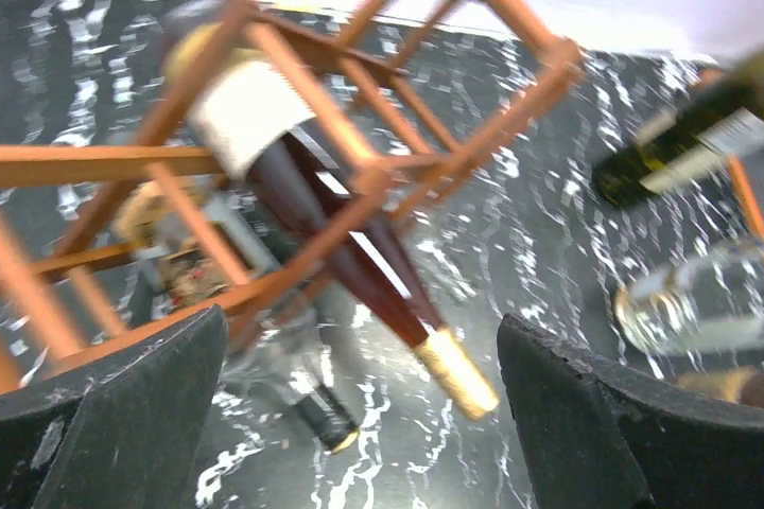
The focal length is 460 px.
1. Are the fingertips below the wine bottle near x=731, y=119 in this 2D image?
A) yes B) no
A
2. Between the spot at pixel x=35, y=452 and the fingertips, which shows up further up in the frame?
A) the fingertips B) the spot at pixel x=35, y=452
A
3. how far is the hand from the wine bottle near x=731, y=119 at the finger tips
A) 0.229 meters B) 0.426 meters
B
